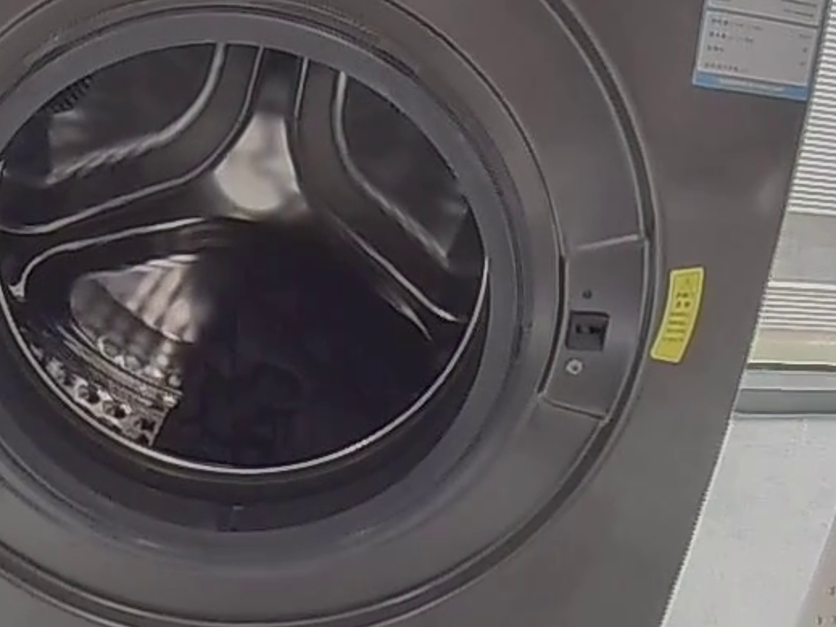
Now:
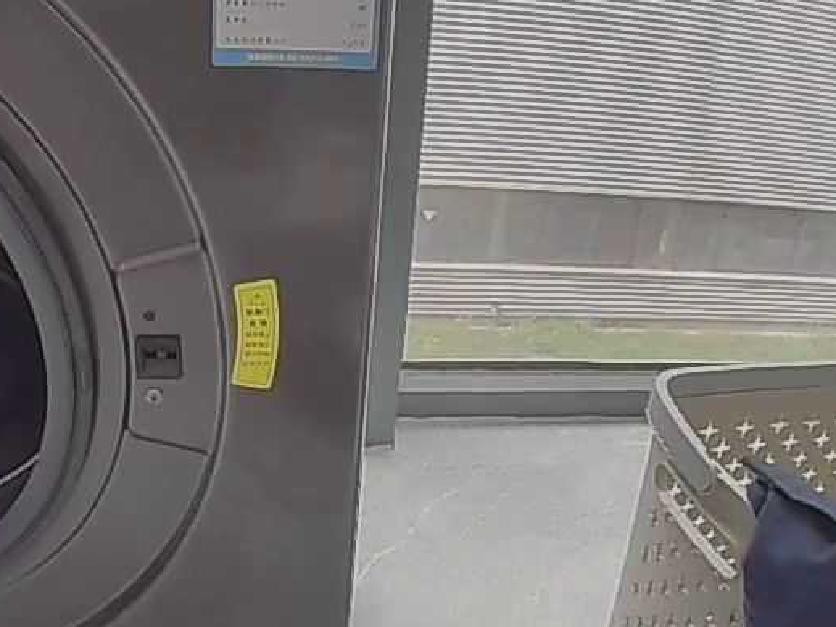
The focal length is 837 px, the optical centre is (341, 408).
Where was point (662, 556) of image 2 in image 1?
out of view
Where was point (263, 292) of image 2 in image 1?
[692, 278]
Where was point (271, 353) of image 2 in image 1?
[687, 332]
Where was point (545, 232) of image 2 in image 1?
hidden
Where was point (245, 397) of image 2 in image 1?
[656, 370]
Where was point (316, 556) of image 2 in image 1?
[671, 515]
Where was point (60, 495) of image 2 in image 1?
[464, 458]
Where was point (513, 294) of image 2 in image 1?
hidden
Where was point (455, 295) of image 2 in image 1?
hidden
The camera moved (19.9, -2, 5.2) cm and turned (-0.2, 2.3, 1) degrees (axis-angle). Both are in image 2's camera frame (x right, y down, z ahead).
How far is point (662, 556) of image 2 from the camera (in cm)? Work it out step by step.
Match in image 1: out of view, so can't triangulate
Estimated depth ≈ 63.1 cm
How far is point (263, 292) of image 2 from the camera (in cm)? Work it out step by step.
Match in image 1: (692, 278)
Lens distortion: too large to triangulate
Estimated depth ≈ 37.2 cm
